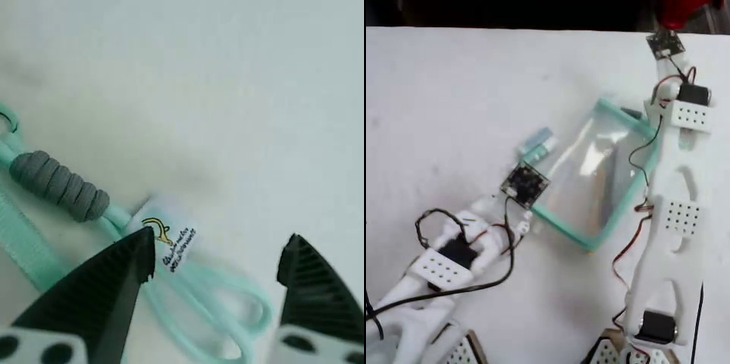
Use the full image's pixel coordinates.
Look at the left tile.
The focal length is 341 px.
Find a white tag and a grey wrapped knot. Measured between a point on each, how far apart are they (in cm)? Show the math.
White tag: at (171, 236), depth ~ 16.7 cm
Grey wrapped knot: at (58, 183), depth ~ 15.4 cm
Offset in the image plane ~ 5.7 cm
Depth offset = 16.7 - 15.4 = 1.3 cm
Distance = sqrt(offset in the image plane**2 + depth offset**2) = sqrt(5.7**2 + 1.3**2) = 5.8 cm
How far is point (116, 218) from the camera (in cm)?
16.2
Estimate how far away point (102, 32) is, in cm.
16.3
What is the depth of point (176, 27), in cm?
17.0
